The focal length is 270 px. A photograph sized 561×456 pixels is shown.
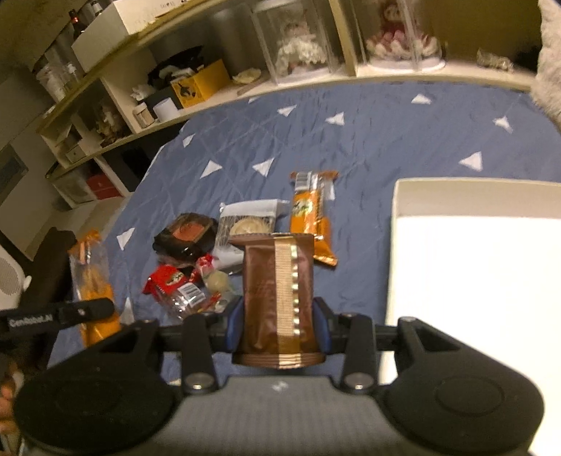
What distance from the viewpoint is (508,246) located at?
0.211 meters

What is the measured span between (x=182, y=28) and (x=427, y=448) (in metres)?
1.105

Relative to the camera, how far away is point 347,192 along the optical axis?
0.327 metres

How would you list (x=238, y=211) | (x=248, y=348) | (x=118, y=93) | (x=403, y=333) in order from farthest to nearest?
1. (x=118, y=93)
2. (x=238, y=211)
3. (x=248, y=348)
4. (x=403, y=333)

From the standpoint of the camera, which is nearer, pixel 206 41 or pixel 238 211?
pixel 238 211

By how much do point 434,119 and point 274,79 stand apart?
39.7cm

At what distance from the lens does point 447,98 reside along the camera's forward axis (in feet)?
1.246

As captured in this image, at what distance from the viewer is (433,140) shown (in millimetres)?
333

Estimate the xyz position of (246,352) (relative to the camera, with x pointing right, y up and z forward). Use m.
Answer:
(-0.016, -0.059, 0.117)

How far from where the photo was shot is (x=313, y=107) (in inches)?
18.29

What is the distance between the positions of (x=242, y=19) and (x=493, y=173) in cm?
82.9

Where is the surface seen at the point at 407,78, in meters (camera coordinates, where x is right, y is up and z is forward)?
(0.264, 0.315, 0.457)

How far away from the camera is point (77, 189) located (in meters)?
1.224

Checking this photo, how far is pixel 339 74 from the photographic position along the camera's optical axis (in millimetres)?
527

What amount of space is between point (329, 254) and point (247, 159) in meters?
0.226

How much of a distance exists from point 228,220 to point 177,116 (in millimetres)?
563

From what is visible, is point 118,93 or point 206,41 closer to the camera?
point 118,93

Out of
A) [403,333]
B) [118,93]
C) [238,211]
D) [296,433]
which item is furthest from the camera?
[118,93]

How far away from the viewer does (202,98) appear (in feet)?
2.319

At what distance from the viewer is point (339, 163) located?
360 millimetres

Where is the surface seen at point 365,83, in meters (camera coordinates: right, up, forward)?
(0.172, 0.295, 0.476)

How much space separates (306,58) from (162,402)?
0.641m

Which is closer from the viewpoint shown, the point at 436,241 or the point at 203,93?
the point at 436,241
